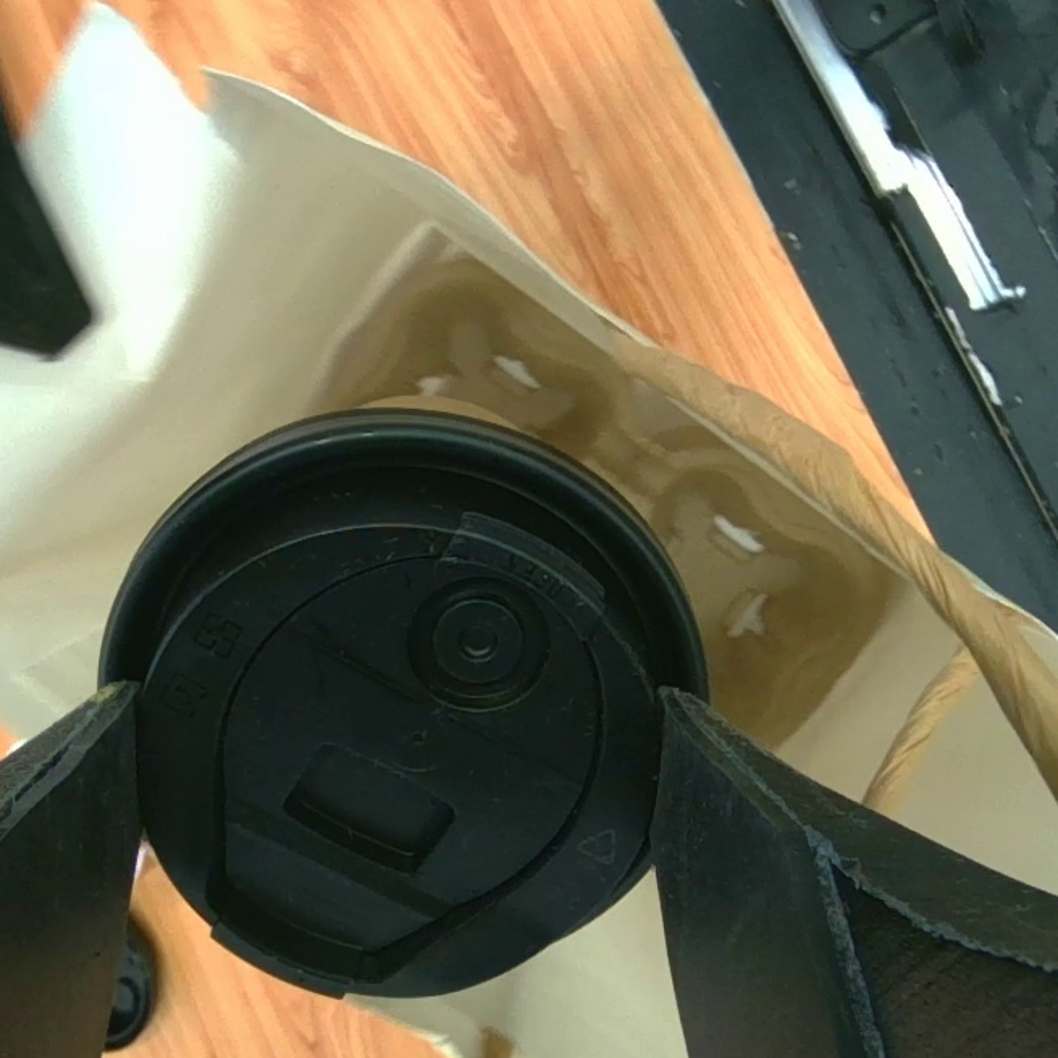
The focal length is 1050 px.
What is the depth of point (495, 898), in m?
0.146
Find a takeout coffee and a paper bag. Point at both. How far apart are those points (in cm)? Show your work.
Takeout coffee: pixel (403, 701), depth ~ 13.8 cm
Paper bag: pixel (162, 265), depth ~ 18.3 cm
Offset across the image ~ 8.3 cm
Depth offset = 18.3 - 13.8 = 4.5 cm
Total distance = sqrt(offset across the image**2 + depth offset**2) = sqrt(8.3**2 + 4.5**2) = 9.4 cm
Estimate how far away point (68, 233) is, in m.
0.174
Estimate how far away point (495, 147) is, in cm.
45.9
